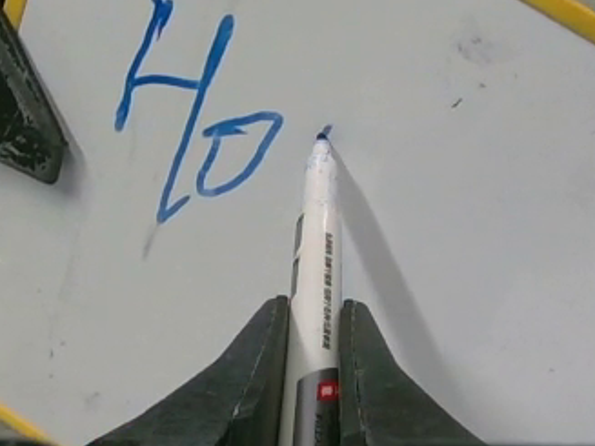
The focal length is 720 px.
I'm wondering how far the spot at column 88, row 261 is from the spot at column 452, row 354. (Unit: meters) 0.111
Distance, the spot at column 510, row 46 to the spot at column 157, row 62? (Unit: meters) 0.091
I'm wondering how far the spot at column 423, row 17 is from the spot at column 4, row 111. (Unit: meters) 0.118
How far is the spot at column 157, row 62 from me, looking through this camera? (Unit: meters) 0.192
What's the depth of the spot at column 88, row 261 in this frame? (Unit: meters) 0.219
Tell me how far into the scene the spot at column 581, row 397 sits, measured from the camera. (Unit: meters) 0.184
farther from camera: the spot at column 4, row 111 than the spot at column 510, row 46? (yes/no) yes
